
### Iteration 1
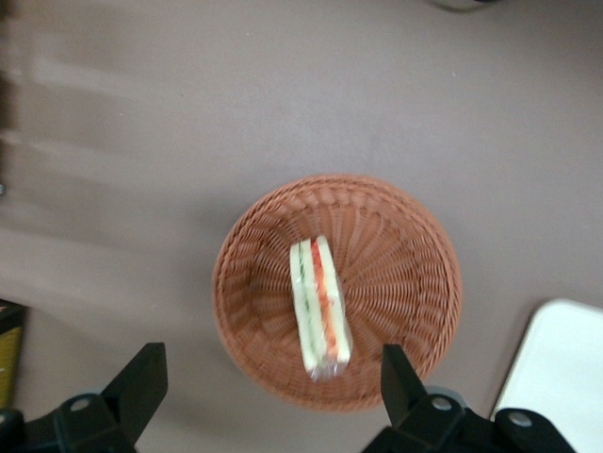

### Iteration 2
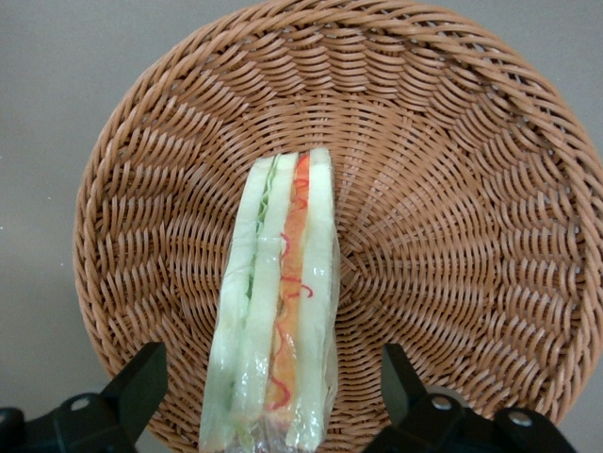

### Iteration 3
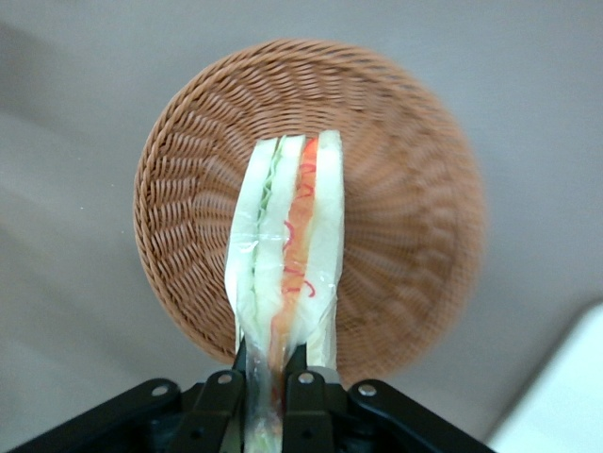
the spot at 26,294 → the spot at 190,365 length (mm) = 218
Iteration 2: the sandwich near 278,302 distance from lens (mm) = 161
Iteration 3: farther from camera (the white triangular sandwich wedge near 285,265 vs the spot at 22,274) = spot at 22,274
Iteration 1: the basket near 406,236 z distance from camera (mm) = 450
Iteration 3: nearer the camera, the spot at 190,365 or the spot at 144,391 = spot at 144,391
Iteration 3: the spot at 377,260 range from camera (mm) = 337
